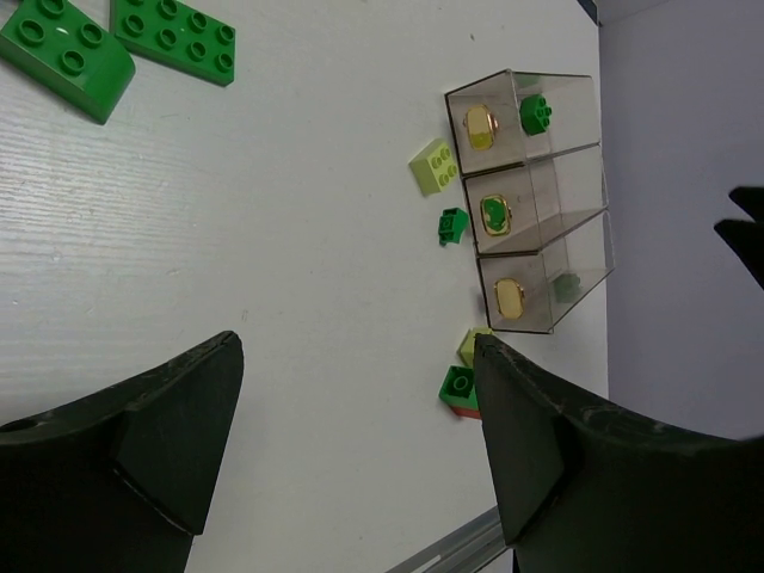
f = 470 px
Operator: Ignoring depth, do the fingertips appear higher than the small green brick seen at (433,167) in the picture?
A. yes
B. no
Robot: B
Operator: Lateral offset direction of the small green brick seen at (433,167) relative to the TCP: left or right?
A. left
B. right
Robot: B
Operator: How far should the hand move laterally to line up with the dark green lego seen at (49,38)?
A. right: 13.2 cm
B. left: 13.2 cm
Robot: B
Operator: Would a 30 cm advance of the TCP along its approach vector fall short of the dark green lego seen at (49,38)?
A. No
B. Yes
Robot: A
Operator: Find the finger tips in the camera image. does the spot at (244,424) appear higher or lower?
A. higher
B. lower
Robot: B
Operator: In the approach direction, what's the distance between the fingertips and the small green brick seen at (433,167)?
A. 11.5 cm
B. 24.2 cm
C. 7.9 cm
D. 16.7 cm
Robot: B
